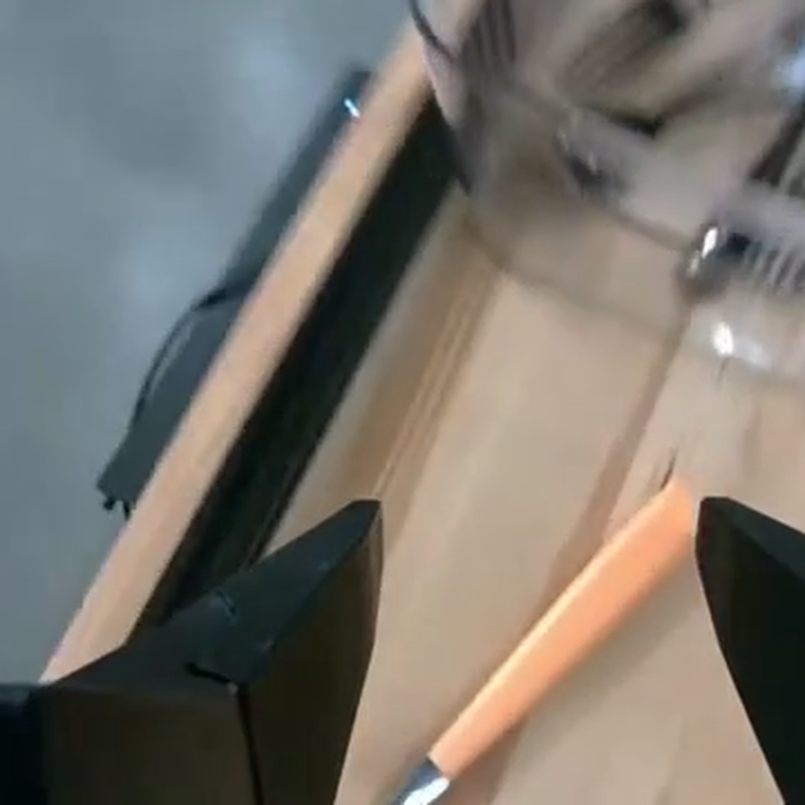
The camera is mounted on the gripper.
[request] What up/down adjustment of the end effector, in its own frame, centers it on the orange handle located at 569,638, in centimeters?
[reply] down: 8.8 cm
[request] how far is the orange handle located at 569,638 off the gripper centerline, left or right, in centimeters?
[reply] right: 1.7 cm
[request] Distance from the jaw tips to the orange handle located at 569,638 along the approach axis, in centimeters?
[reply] 9.0 cm
